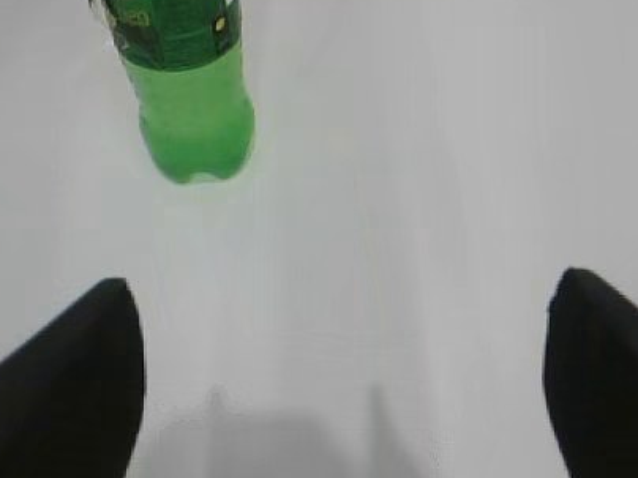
In this photo, does the sprite at <166, 14> lie less than 21 cm from the point the shot was taken from? (Y/N)

N

Work out which of pixel <604, 37> and pixel <82, 328> is closer to the camera.

Pixel <82, 328>

Which has the larger distance to the camera, pixel <510, 122> or pixel <501, 349>?

Pixel <510, 122>

Depth to pixel <586, 380>, please.

10.4 cm

Does the gap between the lens and pixel <38, 161> exceed 60 cm? (Y/N)

N

I want to know how far pixel <414, 272> is from the camera.

38.3 cm

